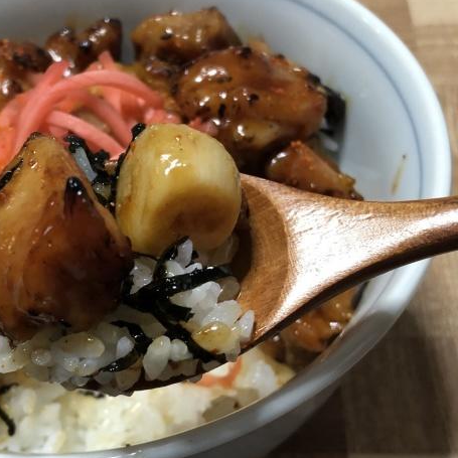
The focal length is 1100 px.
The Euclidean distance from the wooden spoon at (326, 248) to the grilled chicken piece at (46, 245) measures sixty millimetres.
